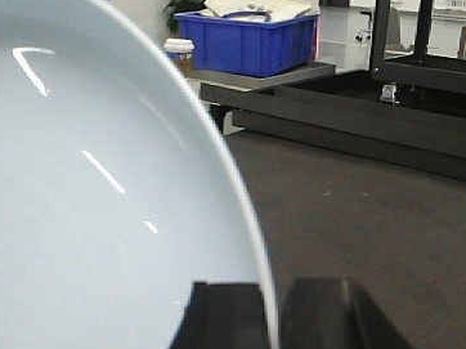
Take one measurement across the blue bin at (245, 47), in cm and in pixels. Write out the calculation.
Actual size ≈ 15.3 cm
Opposite edges: (245, 73), (246, 20)
Size in the image = sqrt((246 - 245)^2 + (73 - 20)^2) = 53 px
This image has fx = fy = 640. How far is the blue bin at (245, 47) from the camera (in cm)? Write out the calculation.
Depth = focal length * actual size / size in the image = 640 * 15.3 / 53 = 184.8 cm
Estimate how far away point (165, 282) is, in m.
0.154
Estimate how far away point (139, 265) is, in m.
0.156
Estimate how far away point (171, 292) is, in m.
0.154
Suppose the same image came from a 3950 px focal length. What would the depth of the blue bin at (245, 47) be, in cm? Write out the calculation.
Depth = focal length * actual size / size in the image = 3950 * 15.3 / 53 = 1140.3 cm
